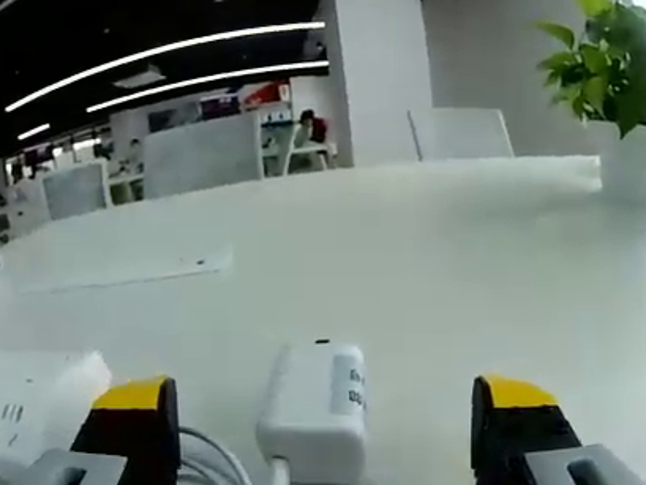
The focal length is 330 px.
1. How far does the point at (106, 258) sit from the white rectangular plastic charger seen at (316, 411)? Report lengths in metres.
0.412 meters
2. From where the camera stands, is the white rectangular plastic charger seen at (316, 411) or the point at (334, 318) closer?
the white rectangular plastic charger seen at (316, 411)
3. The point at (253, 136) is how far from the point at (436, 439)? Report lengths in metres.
1.030 meters
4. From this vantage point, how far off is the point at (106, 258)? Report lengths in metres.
0.383 meters
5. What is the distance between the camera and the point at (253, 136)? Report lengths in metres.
1.018 meters
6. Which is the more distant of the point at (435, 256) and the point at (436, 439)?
the point at (435, 256)
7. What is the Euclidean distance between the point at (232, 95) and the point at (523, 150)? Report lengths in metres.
3.517 meters
